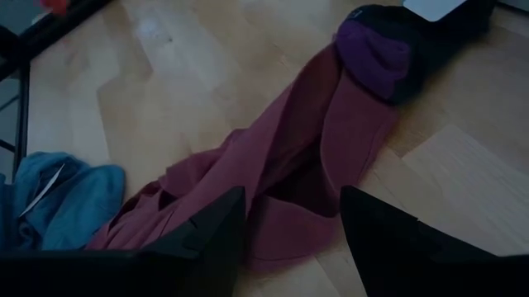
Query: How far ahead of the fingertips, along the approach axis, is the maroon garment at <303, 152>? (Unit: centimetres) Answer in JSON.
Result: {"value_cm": 6.9}
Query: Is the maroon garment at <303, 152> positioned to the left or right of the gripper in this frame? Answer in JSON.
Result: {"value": "right"}
